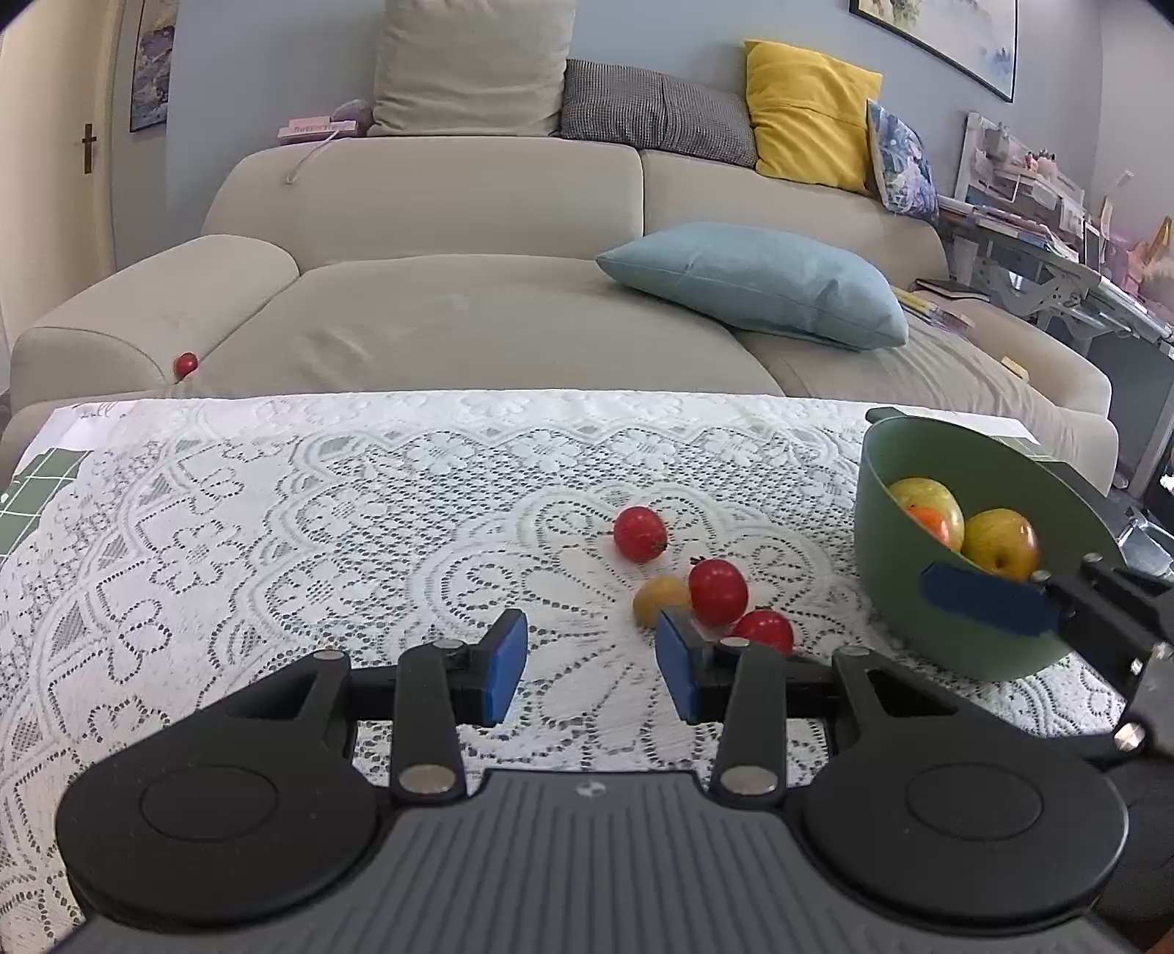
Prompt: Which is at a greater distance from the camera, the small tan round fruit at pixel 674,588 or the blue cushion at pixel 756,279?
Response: the blue cushion

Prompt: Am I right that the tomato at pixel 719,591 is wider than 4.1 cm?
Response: no

